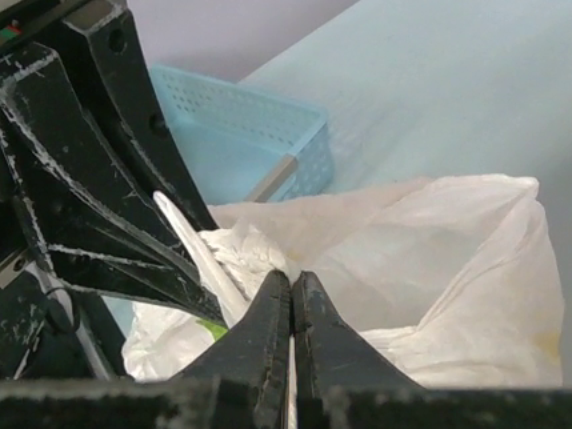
Answer this for the image: the point at <432, 169> closer to the camera than the point at <87, 68>? -> No
Compute the depth of the point at <423, 155> in camera coordinates. Report lengths in inches. Tell me briefly. -> The camera is 23 inches from the point at <423, 155>.
I'm trying to tell which is farther from the camera, the point at <362, 169> or the point at <359, 69>. Tell me briefly. -> The point at <359, 69> is the farther one.
Where along the depth axis is the point at <143, 7>, counting from the camera, in inches? Tell me briefly. -> Its depth is about 28 inches.
What distance separates the point at <440, 140> from the camera, in inches? Tell me briefly. -> The camera is 24 inches from the point at <440, 140>.
Quick check: how far is the point at <359, 69> from the point at <87, 68>, in inches? Tell me briefly. -> ~23 inches
The point at <440, 140> and the point at <143, 7>: distance, in inches? Tell me briefly. -> I get 16 inches.
